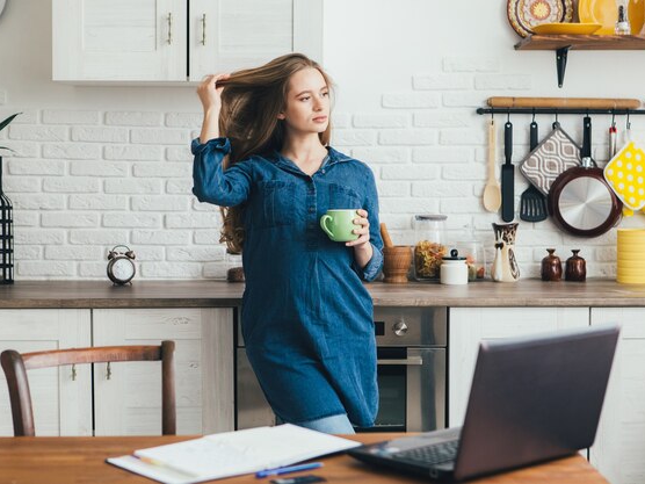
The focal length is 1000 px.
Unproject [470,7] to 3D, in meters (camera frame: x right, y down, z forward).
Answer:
(0.63, -1.00, 4.25)

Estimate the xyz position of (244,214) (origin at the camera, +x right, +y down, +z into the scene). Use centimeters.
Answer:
(-24, -9, 312)

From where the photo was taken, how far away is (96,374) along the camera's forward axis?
3.58 m

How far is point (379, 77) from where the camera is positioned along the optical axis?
4239 mm

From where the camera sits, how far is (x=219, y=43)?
3792mm

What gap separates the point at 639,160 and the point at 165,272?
2.06m

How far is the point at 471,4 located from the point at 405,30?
306 mm

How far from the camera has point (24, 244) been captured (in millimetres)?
4218

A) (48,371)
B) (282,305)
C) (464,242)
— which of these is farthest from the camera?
(464,242)

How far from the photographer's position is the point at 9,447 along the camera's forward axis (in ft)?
6.02

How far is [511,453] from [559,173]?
2833mm

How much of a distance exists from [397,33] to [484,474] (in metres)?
2.95

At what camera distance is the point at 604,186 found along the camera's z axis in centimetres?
424

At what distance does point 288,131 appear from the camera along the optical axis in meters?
3.09

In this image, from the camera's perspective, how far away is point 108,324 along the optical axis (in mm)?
3546

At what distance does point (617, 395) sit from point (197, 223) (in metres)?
1.83

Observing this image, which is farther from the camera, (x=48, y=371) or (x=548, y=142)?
(x=548, y=142)

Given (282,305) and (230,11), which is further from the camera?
(230,11)

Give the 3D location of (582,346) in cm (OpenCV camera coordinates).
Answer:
(42, 17, 161)

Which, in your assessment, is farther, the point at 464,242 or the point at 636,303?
the point at 464,242

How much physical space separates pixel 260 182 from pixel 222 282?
1.17m

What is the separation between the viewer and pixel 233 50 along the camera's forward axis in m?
3.79

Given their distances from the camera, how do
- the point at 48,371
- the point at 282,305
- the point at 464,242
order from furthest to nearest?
the point at 464,242 > the point at 48,371 > the point at 282,305
